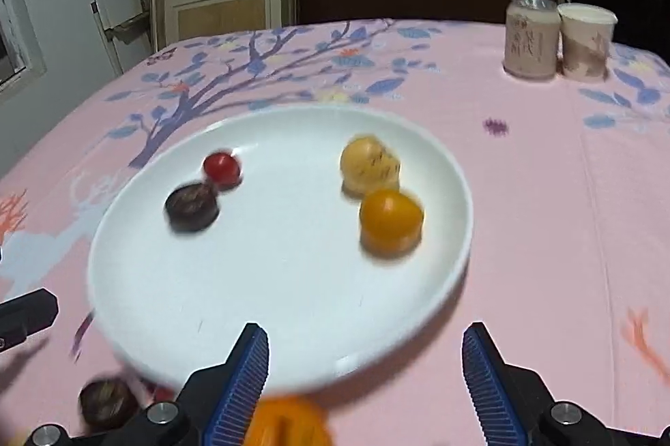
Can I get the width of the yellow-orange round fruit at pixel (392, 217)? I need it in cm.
About 3.7 cm.
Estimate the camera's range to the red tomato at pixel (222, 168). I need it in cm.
It's about 30.8 cm away.
